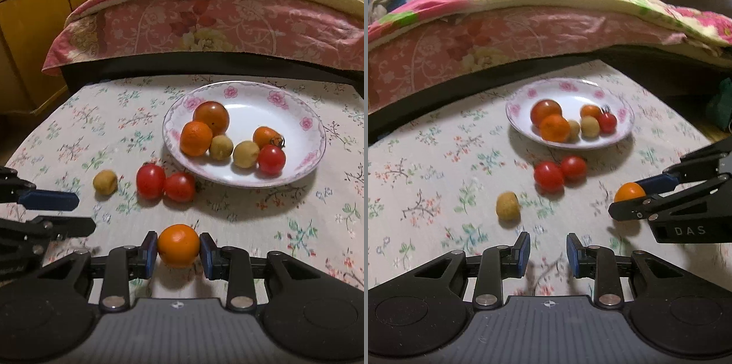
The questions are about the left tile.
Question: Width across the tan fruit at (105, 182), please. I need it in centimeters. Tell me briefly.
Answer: The tan fruit at (105, 182) has a width of 2.8 centimeters.

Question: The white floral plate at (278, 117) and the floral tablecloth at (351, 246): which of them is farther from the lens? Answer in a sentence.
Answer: Of the white floral plate at (278, 117) and the floral tablecloth at (351, 246), the more distant from the viewpoint is the white floral plate.

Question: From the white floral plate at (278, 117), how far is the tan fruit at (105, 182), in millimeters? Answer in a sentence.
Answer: The 3D distance between the white floral plate at (278, 117) and the tan fruit at (105, 182) comes to 225 millimeters.

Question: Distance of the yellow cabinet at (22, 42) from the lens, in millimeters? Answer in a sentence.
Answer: From the viewpoint of this photo, the yellow cabinet at (22, 42) is 530 millimeters away.

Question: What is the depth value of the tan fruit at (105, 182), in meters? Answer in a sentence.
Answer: In this image, the depth of the tan fruit at (105, 182) is roughly 0.223 meters.

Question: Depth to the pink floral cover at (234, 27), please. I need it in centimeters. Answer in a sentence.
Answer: The distance between the lens and the pink floral cover at (234, 27) is 27.2 centimeters.

